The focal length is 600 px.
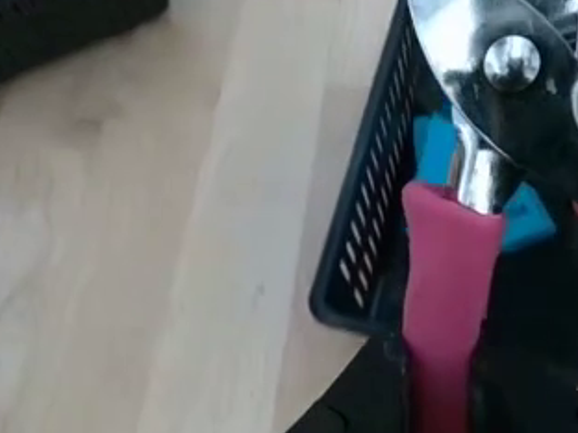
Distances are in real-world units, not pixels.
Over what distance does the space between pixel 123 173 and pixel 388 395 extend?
0.217 m

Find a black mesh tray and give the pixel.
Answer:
(365,217)

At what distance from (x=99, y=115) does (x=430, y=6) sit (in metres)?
0.222

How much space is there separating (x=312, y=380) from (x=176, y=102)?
0.142 metres

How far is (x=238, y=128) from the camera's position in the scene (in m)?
0.275

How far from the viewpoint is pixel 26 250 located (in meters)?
0.259

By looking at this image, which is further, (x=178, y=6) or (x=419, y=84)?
(x=178, y=6)

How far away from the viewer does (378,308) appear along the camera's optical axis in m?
0.222

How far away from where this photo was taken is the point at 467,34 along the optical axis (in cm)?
9.0

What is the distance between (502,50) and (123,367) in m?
0.190

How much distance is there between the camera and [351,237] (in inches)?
7.52

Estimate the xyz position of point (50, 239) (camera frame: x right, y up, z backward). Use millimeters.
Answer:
(-96, -10, -260)

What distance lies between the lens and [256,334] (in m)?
0.231

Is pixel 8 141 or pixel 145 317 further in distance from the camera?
pixel 8 141

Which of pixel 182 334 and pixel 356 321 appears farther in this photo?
pixel 182 334

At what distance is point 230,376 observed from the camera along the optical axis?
0.225 m

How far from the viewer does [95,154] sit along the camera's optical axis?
277 millimetres

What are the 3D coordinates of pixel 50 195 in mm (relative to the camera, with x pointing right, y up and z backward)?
(-99, 9, -269)
